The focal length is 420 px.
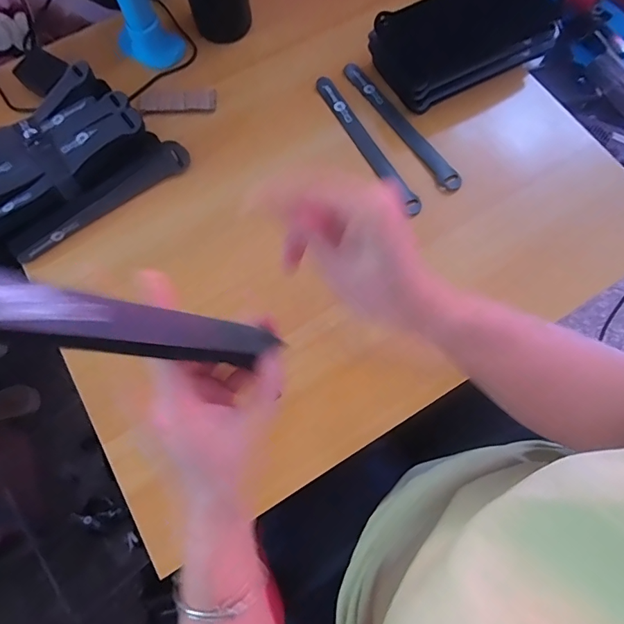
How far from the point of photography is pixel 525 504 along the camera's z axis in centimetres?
21.6

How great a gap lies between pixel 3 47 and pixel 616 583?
0.81 meters

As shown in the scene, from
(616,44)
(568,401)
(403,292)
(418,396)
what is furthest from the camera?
(616,44)

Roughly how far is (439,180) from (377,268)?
0.887 feet

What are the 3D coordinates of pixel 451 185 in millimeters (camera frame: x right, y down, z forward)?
(151, -137, 456)

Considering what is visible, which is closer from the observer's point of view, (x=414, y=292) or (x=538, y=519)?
(x=538, y=519)

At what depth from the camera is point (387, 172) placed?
0.46 meters

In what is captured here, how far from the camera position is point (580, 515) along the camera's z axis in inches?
7.78

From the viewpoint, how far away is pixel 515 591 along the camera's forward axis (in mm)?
191

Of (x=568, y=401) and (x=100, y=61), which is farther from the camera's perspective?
(x=100, y=61)

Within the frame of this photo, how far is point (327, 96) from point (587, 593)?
50.3cm

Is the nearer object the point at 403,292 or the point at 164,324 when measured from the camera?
the point at 164,324

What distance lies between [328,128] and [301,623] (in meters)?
0.51

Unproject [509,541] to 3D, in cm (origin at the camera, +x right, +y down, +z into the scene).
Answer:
(9.7, 11.3, 20.7)

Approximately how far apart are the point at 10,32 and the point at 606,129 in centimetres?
79.7

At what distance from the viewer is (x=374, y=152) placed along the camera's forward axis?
468mm

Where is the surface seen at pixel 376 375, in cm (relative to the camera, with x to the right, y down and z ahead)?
(6.1, 6.0, 39.7)

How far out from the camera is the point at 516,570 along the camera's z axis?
0.20 metres

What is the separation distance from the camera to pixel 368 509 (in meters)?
0.44

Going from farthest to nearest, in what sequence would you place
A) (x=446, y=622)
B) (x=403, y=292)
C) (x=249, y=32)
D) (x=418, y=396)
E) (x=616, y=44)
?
(x=616, y=44), (x=249, y=32), (x=418, y=396), (x=403, y=292), (x=446, y=622)

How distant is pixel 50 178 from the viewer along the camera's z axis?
436mm

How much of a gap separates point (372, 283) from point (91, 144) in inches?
14.52

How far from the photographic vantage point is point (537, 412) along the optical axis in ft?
1.05
